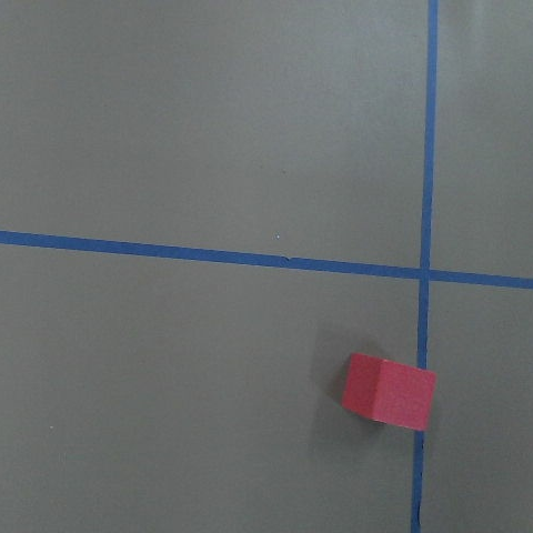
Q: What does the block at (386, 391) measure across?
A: I'd estimate 0.048 m.
